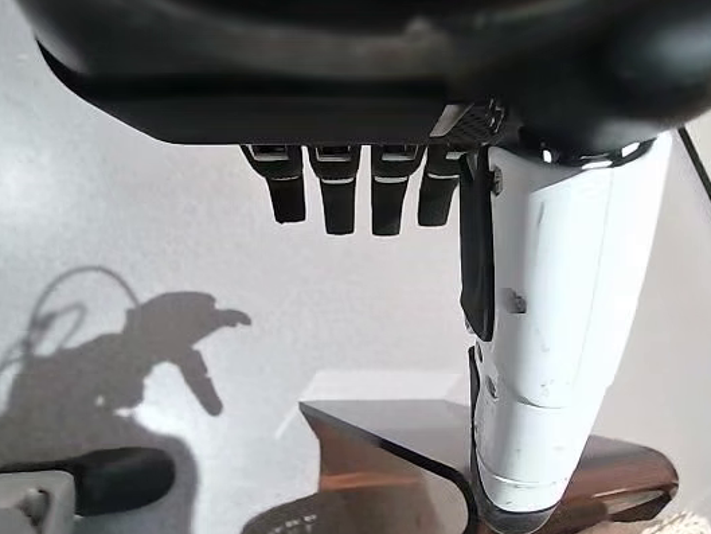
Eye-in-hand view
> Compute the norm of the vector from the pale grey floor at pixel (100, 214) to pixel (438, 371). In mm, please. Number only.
578
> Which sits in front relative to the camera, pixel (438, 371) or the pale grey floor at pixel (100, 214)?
pale grey floor at pixel (100, 214)
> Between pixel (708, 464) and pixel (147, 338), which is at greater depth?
pixel (708, 464)
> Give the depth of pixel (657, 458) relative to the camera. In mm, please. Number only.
427
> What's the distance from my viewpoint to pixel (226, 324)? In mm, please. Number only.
623
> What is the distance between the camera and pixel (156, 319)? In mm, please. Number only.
582
